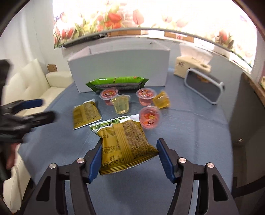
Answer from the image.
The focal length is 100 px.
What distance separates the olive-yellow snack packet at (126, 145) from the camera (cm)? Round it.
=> It's roughly 10 cm from the lens.
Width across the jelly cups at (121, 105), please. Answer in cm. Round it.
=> 4 cm or so.
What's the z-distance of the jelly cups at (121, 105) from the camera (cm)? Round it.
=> It's roughly 22 cm from the lens.
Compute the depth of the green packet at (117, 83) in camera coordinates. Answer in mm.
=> Roughly 234 mm from the viewpoint.
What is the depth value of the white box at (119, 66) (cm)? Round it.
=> Its depth is about 25 cm.
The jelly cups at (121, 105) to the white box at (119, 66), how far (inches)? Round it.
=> Around 4 in, point to point.
